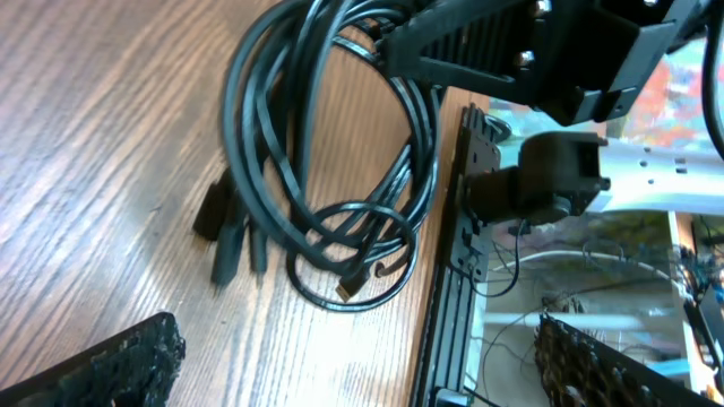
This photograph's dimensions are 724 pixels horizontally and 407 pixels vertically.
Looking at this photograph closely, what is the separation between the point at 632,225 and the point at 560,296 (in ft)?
1.603

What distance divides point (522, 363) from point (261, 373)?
5.014 ft

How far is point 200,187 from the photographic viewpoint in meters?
0.296

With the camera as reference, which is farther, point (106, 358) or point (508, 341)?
point (508, 341)

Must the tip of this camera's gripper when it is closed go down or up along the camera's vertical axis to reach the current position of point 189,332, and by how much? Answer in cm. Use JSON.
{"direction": "down", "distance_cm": 6.2}

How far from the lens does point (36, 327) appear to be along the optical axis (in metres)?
0.221

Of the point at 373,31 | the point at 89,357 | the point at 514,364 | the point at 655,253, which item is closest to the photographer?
the point at 89,357

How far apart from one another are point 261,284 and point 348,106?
21.4 centimetres

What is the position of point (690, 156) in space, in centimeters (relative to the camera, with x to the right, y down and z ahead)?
(30.7, -4.4, 34.1)

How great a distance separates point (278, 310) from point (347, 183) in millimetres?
145

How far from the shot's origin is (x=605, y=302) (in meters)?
1.478

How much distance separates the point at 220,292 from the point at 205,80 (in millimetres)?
179

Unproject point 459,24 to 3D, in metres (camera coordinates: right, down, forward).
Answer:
(0.038, -0.072, 0.146)

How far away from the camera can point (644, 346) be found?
127.7 cm

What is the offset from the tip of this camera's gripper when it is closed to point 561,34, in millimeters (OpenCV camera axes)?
(84, -104, 57)

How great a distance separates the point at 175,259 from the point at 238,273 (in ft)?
0.160

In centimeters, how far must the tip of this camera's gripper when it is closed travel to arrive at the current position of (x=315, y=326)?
25.6

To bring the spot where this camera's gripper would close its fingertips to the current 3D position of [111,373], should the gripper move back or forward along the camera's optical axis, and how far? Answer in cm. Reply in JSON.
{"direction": "back", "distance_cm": 2.5}

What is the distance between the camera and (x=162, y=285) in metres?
0.266

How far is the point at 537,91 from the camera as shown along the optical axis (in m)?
0.170

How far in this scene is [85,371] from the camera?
0.209ft

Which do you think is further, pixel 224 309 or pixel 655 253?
pixel 655 253

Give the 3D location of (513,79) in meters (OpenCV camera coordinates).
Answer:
(0.068, -0.056, 0.166)

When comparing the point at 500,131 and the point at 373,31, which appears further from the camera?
the point at 500,131

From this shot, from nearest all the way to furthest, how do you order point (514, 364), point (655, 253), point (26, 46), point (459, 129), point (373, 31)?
point (373, 31), point (26, 46), point (459, 129), point (655, 253), point (514, 364)

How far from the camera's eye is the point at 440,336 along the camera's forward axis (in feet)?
1.324

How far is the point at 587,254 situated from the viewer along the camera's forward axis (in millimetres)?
1329
